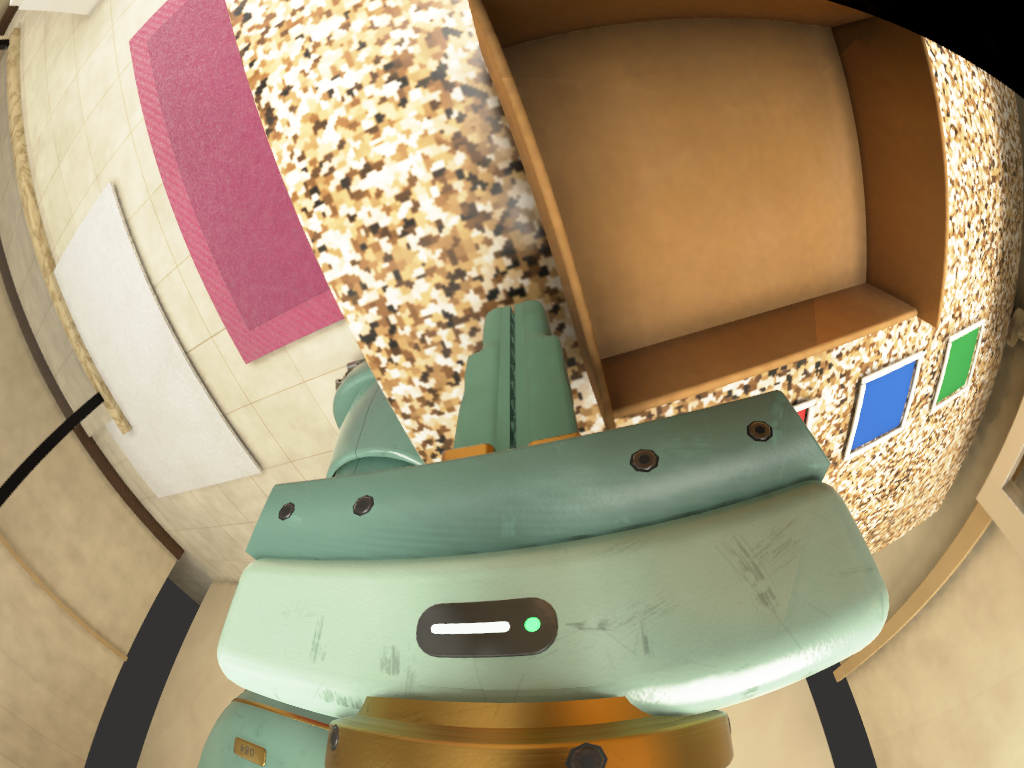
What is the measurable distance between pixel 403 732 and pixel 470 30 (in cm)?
19.3

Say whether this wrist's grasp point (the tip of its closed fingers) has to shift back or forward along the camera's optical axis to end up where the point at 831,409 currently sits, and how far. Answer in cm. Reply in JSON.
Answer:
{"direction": "forward", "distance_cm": 4.7}

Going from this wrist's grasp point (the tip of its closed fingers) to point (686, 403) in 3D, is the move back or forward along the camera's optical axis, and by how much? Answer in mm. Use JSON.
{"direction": "forward", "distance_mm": 43}

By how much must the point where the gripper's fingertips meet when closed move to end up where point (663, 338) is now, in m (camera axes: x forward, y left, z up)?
(0.021, -0.068, -0.001)

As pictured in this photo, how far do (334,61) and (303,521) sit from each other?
171 millimetres

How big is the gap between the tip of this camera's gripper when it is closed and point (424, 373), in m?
0.059

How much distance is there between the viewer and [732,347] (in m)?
0.149

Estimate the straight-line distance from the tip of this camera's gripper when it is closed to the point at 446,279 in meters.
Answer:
0.040

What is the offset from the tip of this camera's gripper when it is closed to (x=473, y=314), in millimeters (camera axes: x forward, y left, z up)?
(19, 20, 8)

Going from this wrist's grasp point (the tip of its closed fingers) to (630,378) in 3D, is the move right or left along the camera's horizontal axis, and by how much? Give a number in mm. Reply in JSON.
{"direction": "right", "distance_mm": 46}

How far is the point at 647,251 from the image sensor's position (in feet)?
0.499

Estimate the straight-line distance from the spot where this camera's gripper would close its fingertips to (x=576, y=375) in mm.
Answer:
48

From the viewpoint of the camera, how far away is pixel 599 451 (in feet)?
0.206

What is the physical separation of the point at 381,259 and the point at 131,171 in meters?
1.645

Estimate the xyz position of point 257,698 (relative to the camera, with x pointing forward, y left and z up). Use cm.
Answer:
(28.7, 30.7, -37.9)

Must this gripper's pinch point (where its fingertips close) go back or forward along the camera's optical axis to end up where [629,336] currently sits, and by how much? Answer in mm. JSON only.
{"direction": "forward", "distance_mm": 21}

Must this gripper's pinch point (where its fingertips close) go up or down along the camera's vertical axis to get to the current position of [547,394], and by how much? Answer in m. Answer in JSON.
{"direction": "down", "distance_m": 0.025}

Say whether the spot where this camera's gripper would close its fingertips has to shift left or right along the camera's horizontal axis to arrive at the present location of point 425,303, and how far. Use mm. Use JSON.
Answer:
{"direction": "left", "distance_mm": 41}

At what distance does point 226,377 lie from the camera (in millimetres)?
1210

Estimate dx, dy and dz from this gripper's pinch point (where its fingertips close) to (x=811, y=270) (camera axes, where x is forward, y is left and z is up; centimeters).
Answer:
(0.0, -15.0, 3.5)
